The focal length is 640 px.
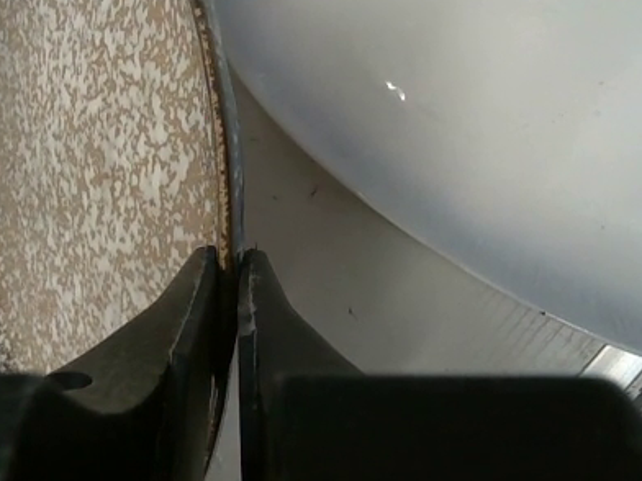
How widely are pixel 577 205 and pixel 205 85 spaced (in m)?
0.169

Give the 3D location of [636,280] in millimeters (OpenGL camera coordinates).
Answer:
(114, -14, -245)

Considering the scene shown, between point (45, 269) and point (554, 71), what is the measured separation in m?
0.215

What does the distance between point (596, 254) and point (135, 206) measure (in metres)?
0.170

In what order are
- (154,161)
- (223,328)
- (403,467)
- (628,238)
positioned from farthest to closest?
(628,238)
(154,161)
(223,328)
(403,467)

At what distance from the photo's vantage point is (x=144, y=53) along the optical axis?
0.594 feet

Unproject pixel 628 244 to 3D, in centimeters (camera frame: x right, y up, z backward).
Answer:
(11.4, -0.1, -25.1)

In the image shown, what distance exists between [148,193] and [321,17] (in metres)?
0.129

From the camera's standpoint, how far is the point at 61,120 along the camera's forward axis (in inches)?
8.81

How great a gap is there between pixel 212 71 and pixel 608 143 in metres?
0.175

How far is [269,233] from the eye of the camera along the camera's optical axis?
292mm

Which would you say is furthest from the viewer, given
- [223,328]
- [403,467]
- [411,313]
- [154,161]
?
[411,313]

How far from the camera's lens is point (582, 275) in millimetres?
246

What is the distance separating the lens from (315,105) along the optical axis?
0.860 feet

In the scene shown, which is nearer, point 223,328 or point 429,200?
point 223,328

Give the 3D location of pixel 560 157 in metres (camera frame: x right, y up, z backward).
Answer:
(0.093, 0.033, -0.257)

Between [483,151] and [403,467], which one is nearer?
[403,467]

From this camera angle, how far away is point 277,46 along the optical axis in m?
0.265

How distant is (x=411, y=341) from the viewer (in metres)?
0.281

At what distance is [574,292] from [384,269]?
2.97 inches

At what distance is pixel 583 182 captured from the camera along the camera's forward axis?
0.256 metres

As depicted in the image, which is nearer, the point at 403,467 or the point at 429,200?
the point at 403,467

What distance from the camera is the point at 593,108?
253 millimetres
